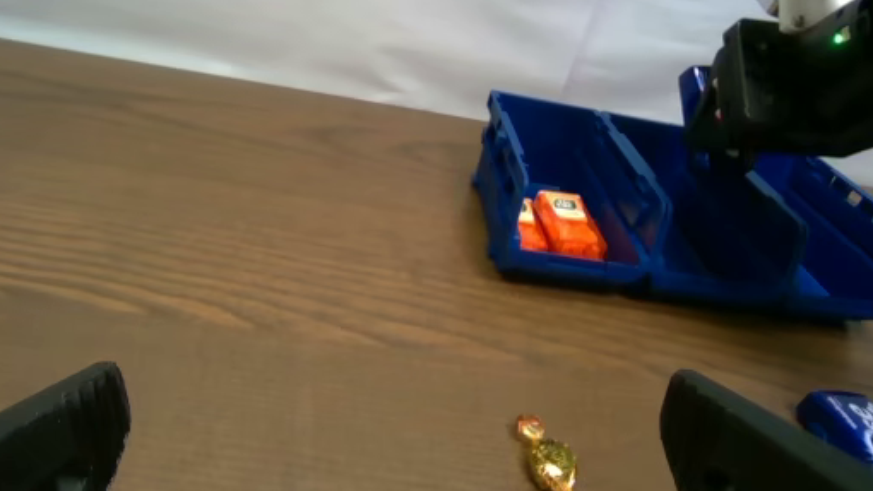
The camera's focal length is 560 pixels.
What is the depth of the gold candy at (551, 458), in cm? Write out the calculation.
Actual size ~ 2.2 cm
Endpoints: (529, 465), (572, 452)
Size in pixels = sqrt((572 - 529)**2 + (465 - 452)**2) = 45 px
Distance = focal length * actual size / size in pixels = 560 * 2.2 / 45 = 27.4 cm
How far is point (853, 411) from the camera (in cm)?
30.4
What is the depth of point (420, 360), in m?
0.31
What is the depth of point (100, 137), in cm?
44.5
